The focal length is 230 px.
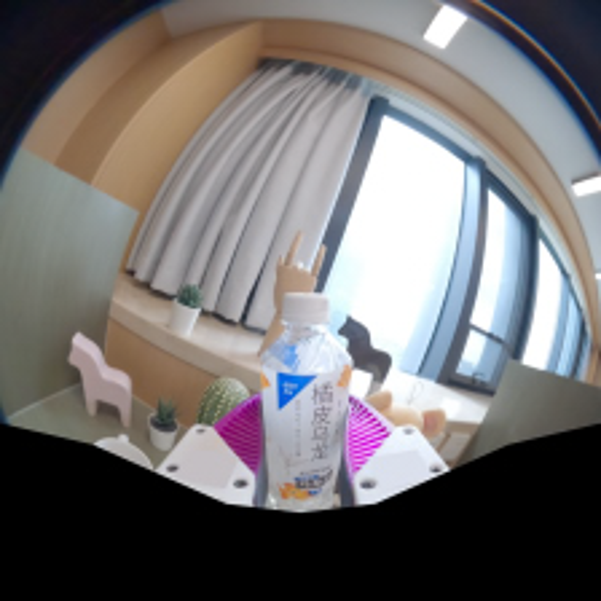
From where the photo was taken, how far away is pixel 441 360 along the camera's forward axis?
979mm

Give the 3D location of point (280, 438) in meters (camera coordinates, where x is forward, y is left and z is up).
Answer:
(0.108, 0.011, -0.073)

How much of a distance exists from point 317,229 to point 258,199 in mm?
221

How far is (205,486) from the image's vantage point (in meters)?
0.06

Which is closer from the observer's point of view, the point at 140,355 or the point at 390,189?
the point at 140,355

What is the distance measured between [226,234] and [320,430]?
66.3cm

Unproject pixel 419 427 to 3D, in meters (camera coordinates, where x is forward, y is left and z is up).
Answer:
(0.340, -0.217, -0.235)

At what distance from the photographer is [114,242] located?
345 mm

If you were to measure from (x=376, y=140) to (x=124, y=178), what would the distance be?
1101 mm

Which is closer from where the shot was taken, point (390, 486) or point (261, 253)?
point (390, 486)

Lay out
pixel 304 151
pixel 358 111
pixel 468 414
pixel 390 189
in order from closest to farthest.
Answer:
pixel 468 414
pixel 304 151
pixel 358 111
pixel 390 189

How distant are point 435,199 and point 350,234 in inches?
23.95

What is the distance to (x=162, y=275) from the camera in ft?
1.95

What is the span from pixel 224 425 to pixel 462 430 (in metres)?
0.64

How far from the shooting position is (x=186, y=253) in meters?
0.64

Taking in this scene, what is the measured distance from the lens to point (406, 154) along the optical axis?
103.9 centimetres

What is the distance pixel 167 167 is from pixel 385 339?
123.1 cm

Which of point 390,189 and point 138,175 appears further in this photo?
point 390,189

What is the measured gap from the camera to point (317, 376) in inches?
4.08

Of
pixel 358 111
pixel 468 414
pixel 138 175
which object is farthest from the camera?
pixel 358 111

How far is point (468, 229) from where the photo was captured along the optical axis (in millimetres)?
1029

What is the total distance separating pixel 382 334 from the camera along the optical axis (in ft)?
3.55

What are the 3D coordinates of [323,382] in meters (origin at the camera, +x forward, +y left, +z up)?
(0.104, -0.010, -0.038)
